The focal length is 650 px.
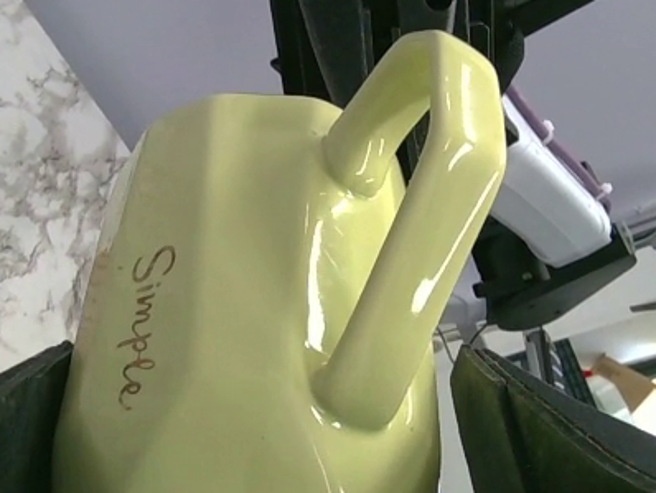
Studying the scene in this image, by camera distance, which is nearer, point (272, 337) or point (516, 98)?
point (272, 337)

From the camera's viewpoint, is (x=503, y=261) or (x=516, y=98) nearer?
(x=516, y=98)

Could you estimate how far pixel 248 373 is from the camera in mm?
105

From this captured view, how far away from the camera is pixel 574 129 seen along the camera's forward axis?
799 mm

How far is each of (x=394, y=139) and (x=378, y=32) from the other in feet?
0.28

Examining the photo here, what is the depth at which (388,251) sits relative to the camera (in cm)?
10.6

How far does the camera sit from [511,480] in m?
0.11

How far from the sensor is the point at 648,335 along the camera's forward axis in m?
3.09

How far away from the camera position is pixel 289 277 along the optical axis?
0.12 m

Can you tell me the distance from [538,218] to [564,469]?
1.282 ft

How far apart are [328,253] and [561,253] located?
1.374 ft

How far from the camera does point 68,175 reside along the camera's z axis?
0.65m

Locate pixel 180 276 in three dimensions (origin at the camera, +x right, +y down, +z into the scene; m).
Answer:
(-0.027, 0.005, 0.116)

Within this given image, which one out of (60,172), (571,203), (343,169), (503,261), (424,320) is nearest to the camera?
(424,320)

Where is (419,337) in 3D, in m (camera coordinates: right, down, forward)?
(0.015, 0.015, 0.105)

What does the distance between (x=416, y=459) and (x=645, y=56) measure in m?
0.76

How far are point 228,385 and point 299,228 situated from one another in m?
0.03

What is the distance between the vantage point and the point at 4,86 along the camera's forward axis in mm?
601

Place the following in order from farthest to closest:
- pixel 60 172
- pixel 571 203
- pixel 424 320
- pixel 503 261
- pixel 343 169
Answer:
1. pixel 60 172
2. pixel 503 261
3. pixel 571 203
4. pixel 343 169
5. pixel 424 320

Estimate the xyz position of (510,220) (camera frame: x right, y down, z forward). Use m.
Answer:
(0.127, -0.018, 0.460)

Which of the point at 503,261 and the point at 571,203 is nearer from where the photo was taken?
the point at 571,203

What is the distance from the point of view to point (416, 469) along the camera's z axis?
0.11m

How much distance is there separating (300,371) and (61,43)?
747 millimetres
